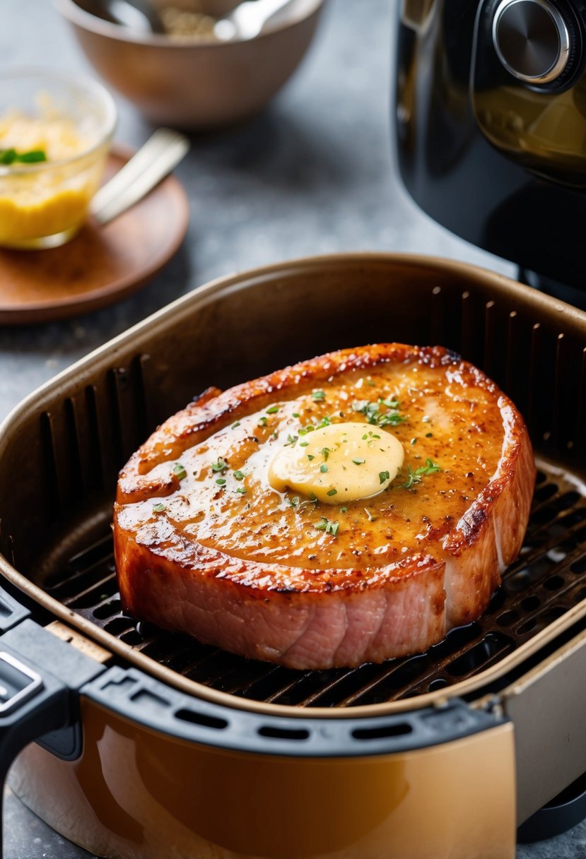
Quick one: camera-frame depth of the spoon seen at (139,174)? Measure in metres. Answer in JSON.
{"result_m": 0.823}

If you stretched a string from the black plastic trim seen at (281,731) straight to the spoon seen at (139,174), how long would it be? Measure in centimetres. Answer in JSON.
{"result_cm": 41.1}

